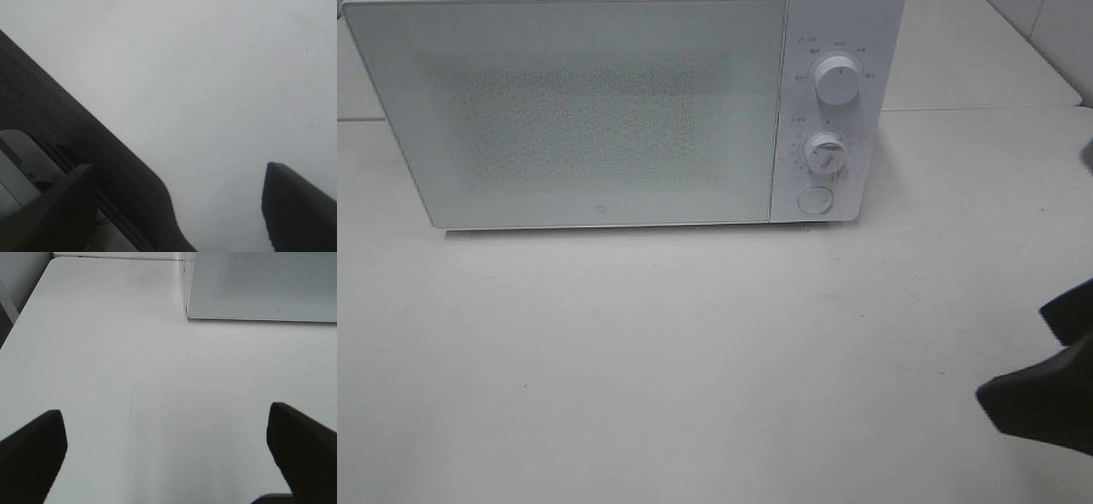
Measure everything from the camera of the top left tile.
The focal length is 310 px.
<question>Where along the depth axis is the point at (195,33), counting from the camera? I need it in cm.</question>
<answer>33.7 cm.</answer>
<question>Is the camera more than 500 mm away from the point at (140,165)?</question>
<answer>No.</answer>
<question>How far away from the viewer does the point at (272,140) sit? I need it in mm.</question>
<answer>311 mm.</answer>
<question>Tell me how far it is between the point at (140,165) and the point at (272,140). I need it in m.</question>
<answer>0.135 m.</answer>
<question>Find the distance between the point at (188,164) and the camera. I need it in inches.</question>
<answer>12.4 in.</answer>
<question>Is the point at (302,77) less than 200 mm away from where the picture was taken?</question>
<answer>No.</answer>
